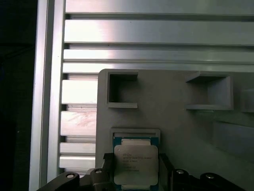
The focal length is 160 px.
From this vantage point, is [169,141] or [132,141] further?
[169,141]

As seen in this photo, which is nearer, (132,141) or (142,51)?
(132,141)

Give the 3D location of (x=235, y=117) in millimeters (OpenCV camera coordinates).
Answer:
(134, 25, 190)

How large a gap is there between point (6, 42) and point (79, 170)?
1235mm

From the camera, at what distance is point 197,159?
0.616ft

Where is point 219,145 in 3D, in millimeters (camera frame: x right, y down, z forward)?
(107, 56, 180)

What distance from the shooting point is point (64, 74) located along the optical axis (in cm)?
20.5

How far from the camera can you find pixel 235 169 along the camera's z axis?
0.19 metres

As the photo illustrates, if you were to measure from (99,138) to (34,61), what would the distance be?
13.0 centimetres

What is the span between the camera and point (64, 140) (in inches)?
7.89

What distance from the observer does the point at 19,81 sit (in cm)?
105.0

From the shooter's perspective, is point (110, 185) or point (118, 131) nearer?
point (110, 185)

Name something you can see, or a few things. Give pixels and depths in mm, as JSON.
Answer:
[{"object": "cpu", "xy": [135, 163], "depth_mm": 149}]

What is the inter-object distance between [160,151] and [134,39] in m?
0.14

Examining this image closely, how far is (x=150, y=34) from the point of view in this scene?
0.669 ft

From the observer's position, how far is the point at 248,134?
13.5 centimetres

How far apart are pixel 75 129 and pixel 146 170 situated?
0.10 m

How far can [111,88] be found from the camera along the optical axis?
0.552 ft
